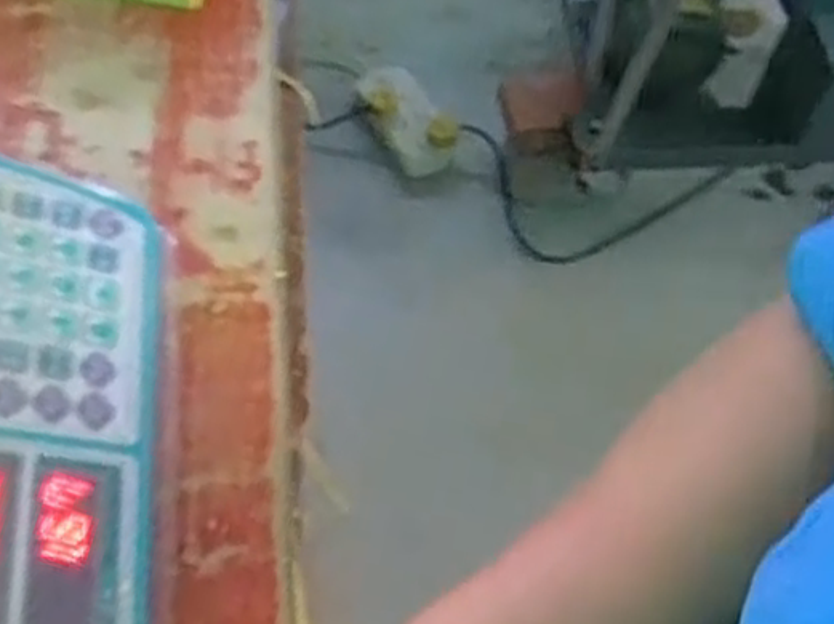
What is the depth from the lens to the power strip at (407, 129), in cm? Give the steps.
Edges: (378, 67), (443, 171)
Actual size parallel to the image plane: about 19.1 cm
Size in pixels = sqrt((443 - 378)^2 + (171 - 67)^2) = 123 px
Focal length: about 1080 px
Distance from the camera = focal length * actual size / size in pixels = 1080 * 19.1 / 123 = 167.7 cm
